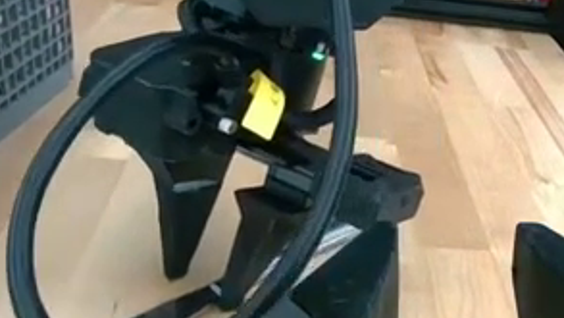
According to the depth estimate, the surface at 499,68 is 62.6 centimetres from the camera.
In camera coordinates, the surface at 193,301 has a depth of 32.0 centimetres.
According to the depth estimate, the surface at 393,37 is 67.8 centimetres from the camera.
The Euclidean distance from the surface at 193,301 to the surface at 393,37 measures 44.5 centimetres.
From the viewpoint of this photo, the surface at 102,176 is 41.9 centimetres away.
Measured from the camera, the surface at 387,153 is 46.5 centimetres away.
